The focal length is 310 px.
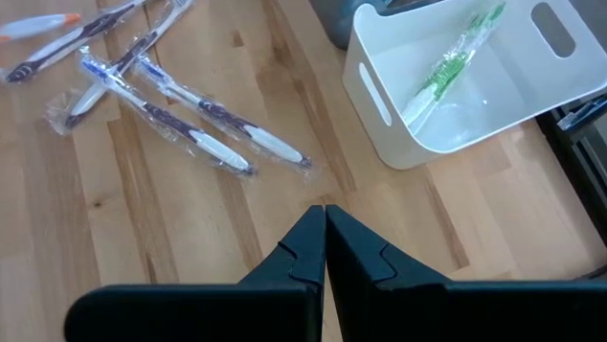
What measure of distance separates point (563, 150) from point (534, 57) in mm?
99

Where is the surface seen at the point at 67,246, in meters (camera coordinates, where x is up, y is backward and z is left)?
(-0.063, -0.253, 0.195)

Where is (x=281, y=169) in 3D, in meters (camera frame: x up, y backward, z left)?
(0.002, -0.289, 0.020)

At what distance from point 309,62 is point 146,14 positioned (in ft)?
0.568

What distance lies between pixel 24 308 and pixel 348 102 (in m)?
0.325

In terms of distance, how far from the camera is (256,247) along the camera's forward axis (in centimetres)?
26.9

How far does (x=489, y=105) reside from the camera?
324 mm

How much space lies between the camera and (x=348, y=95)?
1.034 ft

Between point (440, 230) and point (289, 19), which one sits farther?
point (289, 19)

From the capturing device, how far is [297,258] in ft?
0.222

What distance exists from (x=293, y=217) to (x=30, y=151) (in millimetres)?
239

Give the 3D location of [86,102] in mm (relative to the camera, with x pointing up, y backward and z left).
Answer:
(62, -279, 198)

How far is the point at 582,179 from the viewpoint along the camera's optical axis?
0.307m

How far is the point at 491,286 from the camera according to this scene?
0.035 meters

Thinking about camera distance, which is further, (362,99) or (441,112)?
(441,112)

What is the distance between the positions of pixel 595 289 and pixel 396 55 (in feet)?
1.078

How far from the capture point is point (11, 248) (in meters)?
0.249

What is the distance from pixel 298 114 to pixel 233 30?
4.51 inches

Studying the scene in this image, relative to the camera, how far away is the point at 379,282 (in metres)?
0.060

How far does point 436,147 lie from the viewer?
1.006ft

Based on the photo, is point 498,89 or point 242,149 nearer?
point 242,149
